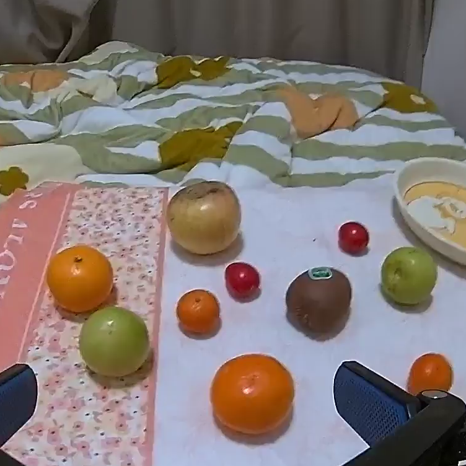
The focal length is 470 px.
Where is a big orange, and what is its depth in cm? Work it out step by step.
Position in the image: (252, 392)
Endpoints: (210, 396), (294, 396)
Span in the image = 294 - 210 = 84 px
Physical span ≈ 5.8 cm
Distance = focal length · physical span / span in the image = 470 · 5.8 / 84 = 32.5 cm
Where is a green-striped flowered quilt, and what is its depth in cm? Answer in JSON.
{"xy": [88, 121], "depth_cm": 102.7}
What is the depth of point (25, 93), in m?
1.087
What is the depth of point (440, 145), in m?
0.960
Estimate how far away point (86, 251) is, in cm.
39.0
